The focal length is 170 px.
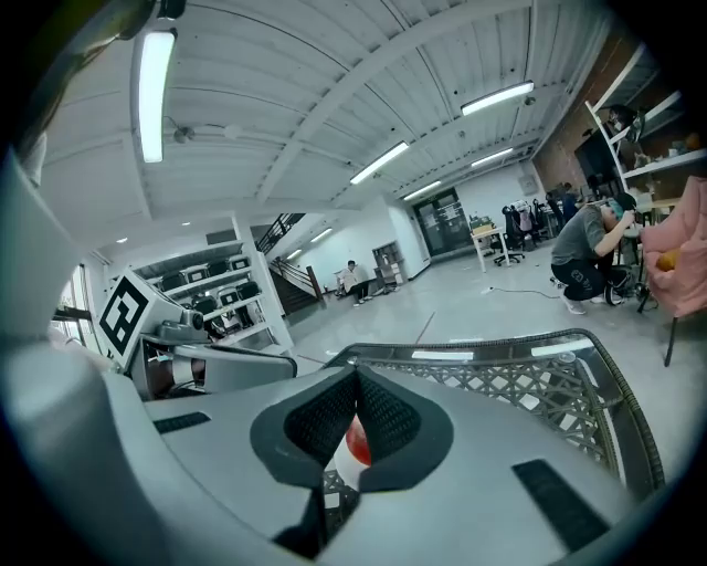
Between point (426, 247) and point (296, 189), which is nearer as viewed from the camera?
point (296, 189)

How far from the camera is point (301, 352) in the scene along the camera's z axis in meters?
2.462

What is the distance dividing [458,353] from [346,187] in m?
4.400

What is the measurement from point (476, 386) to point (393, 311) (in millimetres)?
2708

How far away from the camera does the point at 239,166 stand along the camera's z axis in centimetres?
189.0

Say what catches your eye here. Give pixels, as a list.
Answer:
- apple (358, 443)

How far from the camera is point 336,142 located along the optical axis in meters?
2.210

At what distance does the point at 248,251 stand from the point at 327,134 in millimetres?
2243

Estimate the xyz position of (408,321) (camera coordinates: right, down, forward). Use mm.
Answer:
(719, 522, 2222)

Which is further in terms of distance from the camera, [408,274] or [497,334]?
[408,274]

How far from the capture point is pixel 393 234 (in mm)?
4558

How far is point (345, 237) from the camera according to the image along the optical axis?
5.108 metres

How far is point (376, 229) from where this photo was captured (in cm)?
472.5

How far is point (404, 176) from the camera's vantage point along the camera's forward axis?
4.162m

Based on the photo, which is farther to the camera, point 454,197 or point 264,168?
point 454,197

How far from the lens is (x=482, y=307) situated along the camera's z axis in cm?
168.7

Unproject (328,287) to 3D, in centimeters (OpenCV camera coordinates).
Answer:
(-96.2, 15.3, 570.9)

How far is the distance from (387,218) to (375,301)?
2.387 meters
